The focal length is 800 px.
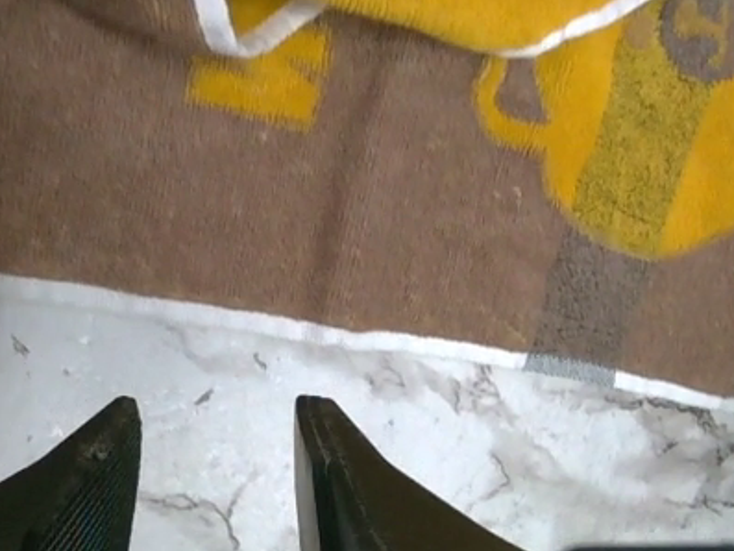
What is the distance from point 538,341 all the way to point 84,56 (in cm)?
18.1

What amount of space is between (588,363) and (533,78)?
4.24 inches

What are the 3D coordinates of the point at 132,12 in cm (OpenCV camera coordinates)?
(-5.4, -6.0, 18.1)

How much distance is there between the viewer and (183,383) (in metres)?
0.225

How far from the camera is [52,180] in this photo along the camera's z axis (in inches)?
7.64

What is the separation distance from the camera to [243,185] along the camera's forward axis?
22.1cm

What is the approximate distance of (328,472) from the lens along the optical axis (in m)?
0.106

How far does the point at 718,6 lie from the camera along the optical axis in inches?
11.77

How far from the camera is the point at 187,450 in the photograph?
23.0cm

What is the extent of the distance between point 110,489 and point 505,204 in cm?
18.6

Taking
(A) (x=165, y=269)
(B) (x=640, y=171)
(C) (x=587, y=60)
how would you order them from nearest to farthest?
(A) (x=165, y=269) < (C) (x=587, y=60) < (B) (x=640, y=171)

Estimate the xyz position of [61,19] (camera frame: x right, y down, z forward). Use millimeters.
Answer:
(-74, -62, 188)

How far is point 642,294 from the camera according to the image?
0.314m

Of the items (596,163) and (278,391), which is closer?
(278,391)

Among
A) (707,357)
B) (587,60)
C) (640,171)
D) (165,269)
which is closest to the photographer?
(165,269)

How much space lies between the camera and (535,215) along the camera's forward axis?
0.913ft

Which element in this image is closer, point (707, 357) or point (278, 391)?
point (278, 391)

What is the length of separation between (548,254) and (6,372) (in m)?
0.180

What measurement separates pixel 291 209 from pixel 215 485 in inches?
3.39

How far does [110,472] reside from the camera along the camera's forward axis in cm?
11.1

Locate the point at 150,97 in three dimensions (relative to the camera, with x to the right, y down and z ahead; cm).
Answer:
(-5.6, -4.6, 20.3)

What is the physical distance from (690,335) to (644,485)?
6.4 centimetres

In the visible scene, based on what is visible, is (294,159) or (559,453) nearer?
(294,159)
